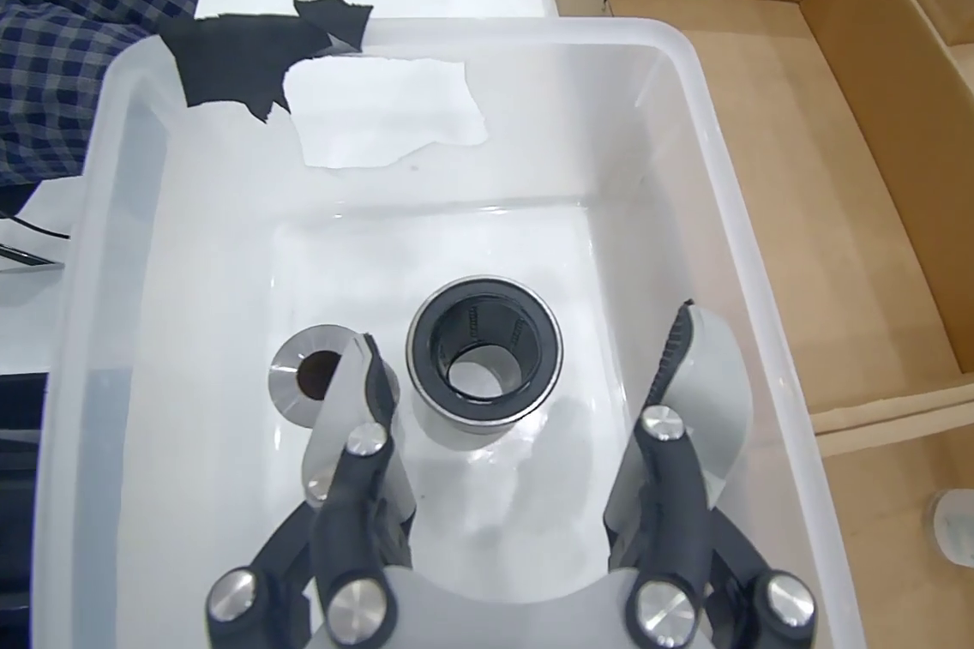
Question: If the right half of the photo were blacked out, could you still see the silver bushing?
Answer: Yes

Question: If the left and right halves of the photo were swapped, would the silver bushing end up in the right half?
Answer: Yes

